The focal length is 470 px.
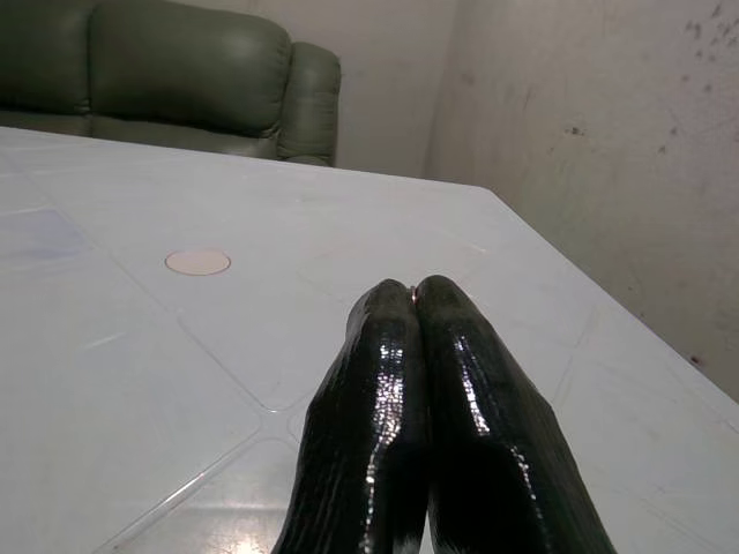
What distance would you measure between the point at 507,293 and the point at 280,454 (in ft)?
0.895

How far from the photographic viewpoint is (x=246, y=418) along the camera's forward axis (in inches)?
9.23

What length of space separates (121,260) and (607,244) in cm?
66.0

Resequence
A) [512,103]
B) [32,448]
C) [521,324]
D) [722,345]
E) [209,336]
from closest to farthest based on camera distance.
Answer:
[32,448]
[209,336]
[521,324]
[722,345]
[512,103]

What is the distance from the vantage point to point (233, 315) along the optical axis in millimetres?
319

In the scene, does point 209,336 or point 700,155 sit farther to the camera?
point 700,155

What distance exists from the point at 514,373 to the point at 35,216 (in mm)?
478

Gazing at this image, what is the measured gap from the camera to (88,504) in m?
0.179

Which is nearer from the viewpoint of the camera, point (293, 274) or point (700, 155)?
point (293, 274)

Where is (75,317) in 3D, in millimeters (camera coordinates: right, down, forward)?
(-182, 30, 288)

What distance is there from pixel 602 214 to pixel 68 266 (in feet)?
2.341

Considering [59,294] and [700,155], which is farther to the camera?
[700,155]

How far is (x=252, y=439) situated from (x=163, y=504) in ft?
0.157

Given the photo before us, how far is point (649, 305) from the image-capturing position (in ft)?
2.013

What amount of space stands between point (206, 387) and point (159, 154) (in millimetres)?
624

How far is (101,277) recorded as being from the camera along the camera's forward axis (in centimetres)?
33.6

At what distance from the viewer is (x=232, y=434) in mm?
223

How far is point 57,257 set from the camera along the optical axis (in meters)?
0.353

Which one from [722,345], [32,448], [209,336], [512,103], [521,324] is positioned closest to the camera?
[32,448]

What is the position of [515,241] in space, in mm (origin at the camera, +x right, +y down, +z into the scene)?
(175, -34, 566)

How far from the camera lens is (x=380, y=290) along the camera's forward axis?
3.70 inches

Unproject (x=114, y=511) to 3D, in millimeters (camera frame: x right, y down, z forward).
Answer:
(-98, 93, 178)

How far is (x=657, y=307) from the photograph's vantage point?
600 mm
